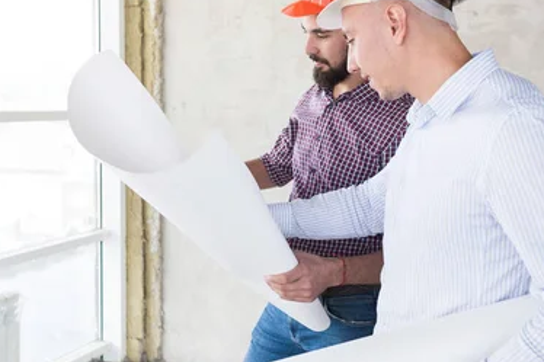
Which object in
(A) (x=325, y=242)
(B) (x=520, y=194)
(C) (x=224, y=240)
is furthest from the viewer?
(A) (x=325, y=242)

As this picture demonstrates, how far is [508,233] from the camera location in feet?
3.06

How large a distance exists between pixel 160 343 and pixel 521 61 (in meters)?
2.23

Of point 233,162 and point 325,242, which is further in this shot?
point 325,242

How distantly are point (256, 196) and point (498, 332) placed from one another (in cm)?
45

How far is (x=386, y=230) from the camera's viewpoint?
4.09 feet

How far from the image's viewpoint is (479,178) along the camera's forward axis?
97cm

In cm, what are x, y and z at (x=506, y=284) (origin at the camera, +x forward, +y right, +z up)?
(102, 36, -16)

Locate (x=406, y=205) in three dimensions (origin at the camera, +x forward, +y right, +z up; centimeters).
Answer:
(113, 23, -4)

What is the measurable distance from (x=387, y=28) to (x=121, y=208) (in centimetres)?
245

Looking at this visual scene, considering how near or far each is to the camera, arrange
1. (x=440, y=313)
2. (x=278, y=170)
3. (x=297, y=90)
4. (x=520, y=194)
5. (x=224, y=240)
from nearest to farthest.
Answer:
(x=520, y=194)
(x=440, y=313)
(x=224, y=240)
(x=278, y=170)
(x=297, y=90)

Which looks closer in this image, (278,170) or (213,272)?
(278,170)

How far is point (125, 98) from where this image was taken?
4.31 ft

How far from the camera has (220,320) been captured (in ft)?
10.8

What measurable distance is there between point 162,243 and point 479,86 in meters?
2.57

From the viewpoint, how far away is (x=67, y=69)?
309 cm

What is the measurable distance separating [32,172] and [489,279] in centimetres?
235

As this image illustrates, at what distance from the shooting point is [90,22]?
324cm

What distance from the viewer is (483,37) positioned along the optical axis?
2.66 meters

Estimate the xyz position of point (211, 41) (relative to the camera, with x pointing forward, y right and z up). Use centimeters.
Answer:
(316, -29, 68)

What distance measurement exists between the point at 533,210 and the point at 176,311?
2.73 meters

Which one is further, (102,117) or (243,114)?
(243,114)

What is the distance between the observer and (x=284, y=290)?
4.90 feet
